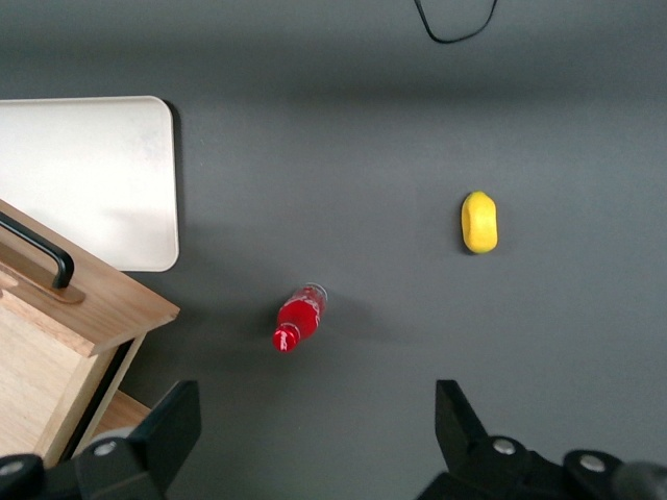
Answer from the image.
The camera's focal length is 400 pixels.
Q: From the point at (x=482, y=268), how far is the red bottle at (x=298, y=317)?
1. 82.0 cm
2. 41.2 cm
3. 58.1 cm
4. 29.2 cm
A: 4. 29.2 cm
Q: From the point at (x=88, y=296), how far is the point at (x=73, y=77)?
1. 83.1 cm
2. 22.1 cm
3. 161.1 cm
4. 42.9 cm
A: 4. 42.9 cm
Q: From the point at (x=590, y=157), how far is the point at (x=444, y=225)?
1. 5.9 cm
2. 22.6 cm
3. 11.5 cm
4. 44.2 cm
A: 2. 22.6 cm
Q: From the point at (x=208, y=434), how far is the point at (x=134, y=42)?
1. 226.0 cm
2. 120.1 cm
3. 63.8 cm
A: 3. 63.8 cm
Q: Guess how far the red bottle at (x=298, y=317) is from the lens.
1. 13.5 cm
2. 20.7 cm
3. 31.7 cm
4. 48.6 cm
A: 4. 48.6 cm
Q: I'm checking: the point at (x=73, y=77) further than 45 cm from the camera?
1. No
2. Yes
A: 2. Yes
